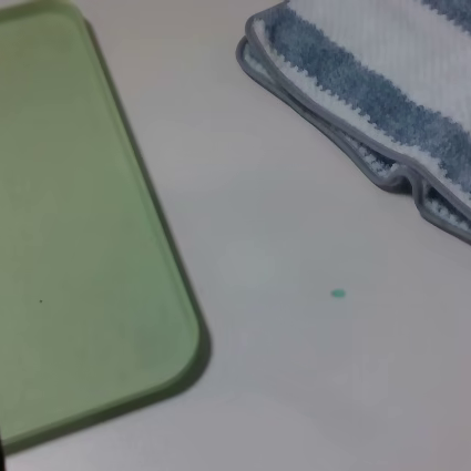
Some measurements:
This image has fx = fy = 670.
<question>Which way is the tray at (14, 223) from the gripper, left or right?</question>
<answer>left</answer>
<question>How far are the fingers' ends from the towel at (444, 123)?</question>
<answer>roughly 37.2 centimetres</answer>
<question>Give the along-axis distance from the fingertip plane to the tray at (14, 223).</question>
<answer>roughly 32.5 centimetres</answer>
